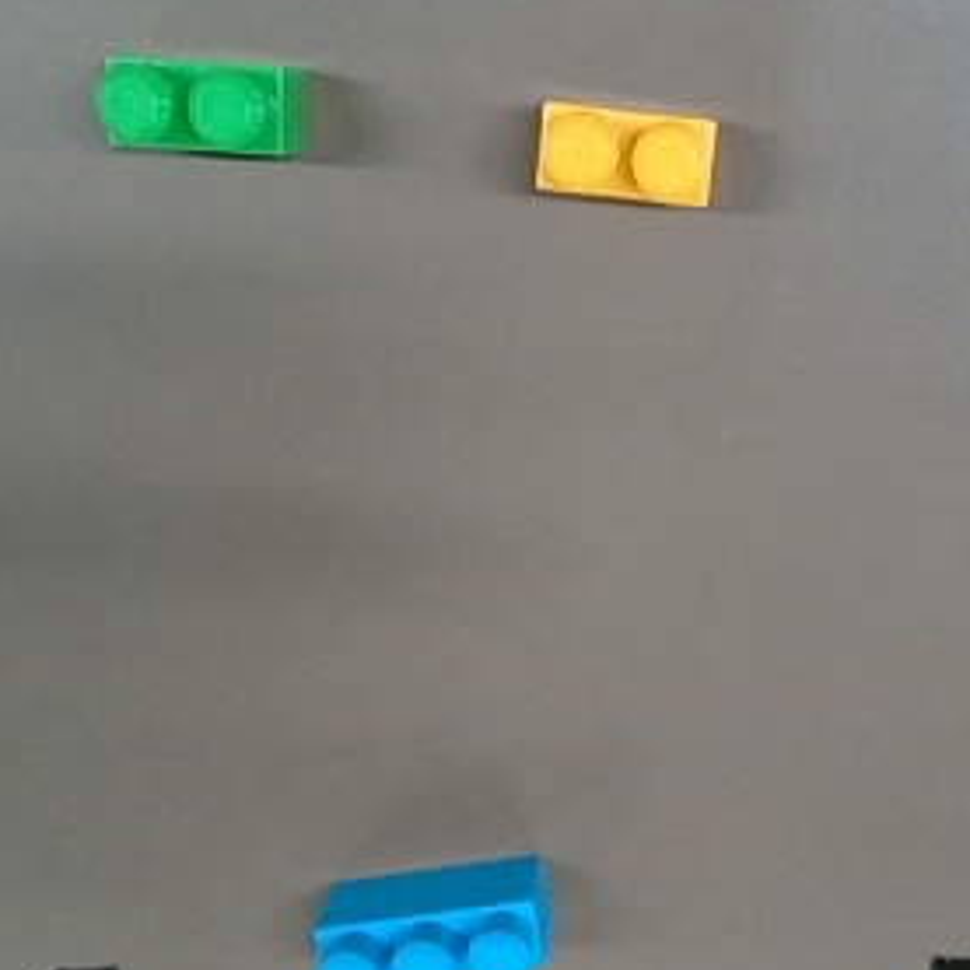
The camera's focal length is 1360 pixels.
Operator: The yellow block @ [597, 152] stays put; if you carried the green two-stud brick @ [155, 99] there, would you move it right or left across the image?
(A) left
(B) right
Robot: B
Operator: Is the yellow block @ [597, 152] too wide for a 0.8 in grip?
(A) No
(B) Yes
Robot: B
